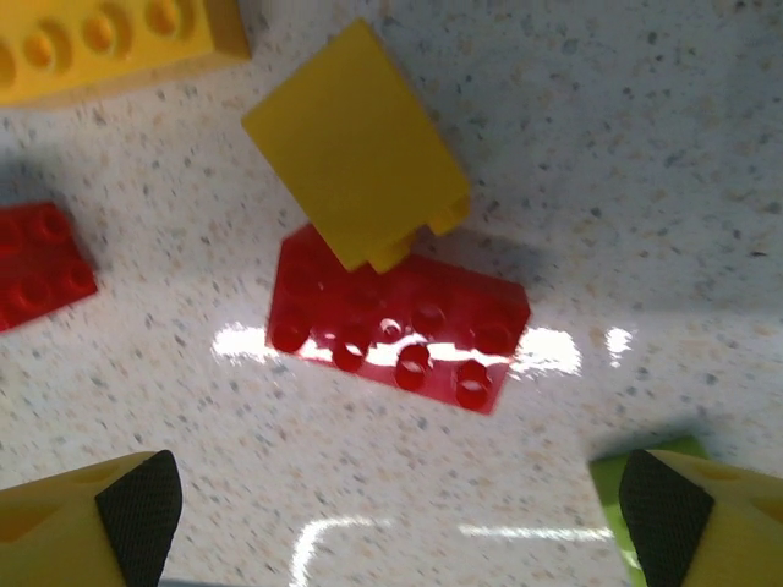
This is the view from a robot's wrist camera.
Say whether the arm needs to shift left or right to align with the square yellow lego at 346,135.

Left, I think.

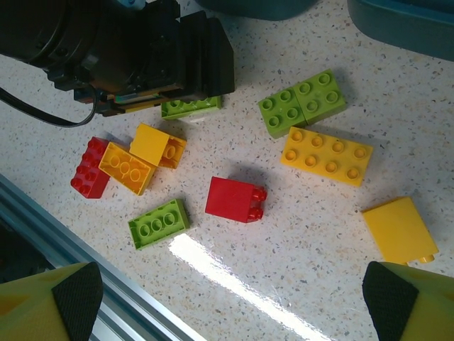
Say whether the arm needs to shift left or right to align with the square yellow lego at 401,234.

Right, I think.

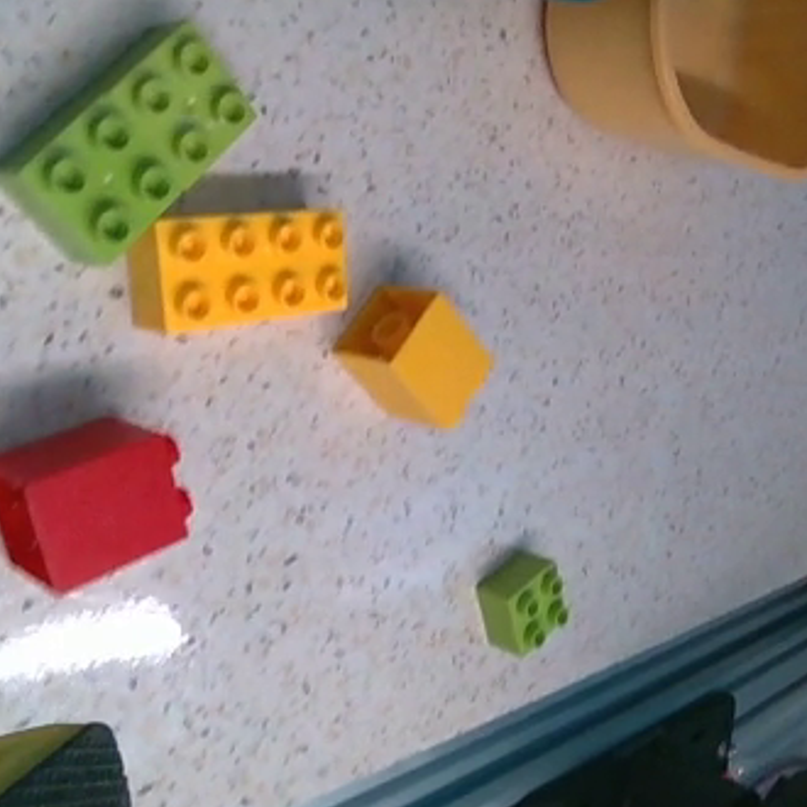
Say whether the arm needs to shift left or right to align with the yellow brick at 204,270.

Left, I think.

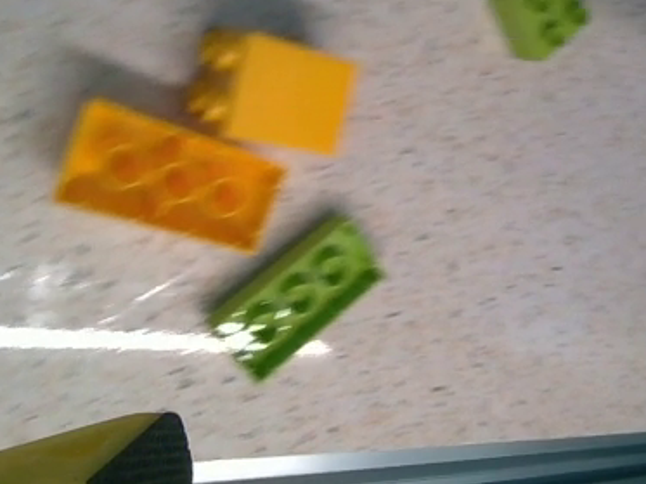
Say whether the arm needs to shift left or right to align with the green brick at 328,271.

Left, I think.

